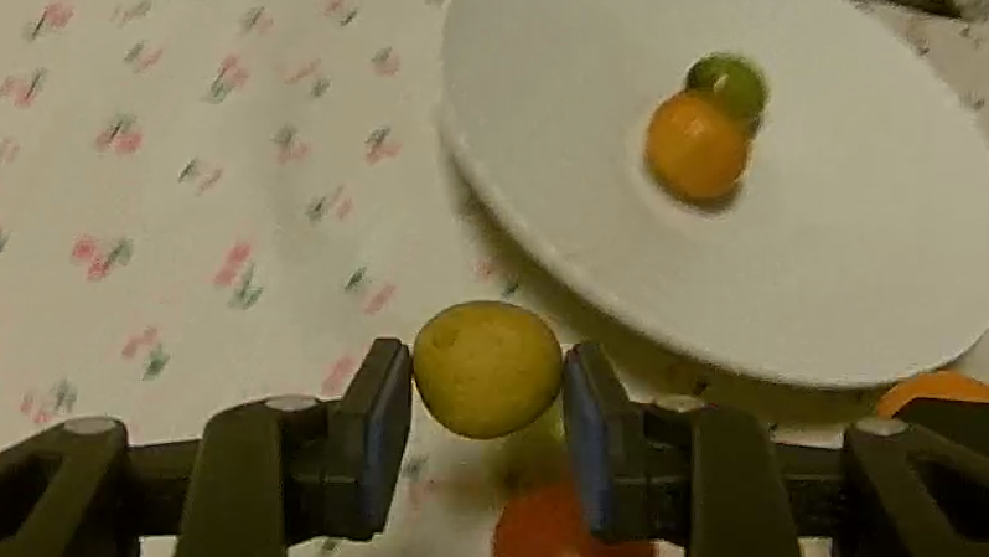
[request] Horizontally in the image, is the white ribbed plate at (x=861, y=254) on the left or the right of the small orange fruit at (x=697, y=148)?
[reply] right
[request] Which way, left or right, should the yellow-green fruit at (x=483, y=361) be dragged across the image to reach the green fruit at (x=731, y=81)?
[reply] right
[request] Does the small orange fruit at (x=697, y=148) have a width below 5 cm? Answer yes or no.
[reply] yes
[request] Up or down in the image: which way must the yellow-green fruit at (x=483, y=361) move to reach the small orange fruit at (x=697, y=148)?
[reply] up
